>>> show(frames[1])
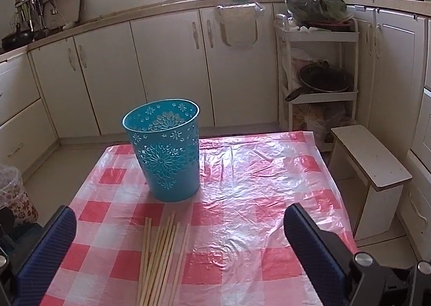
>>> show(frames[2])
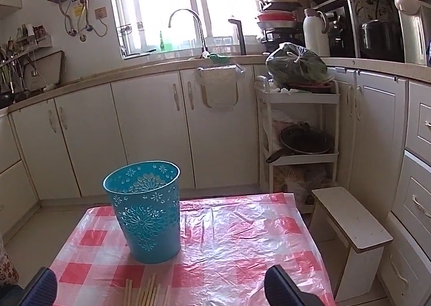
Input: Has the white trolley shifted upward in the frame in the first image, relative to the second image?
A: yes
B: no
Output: A
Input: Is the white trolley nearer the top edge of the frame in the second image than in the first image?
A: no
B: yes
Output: A
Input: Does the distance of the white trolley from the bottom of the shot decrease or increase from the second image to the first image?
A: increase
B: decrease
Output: A
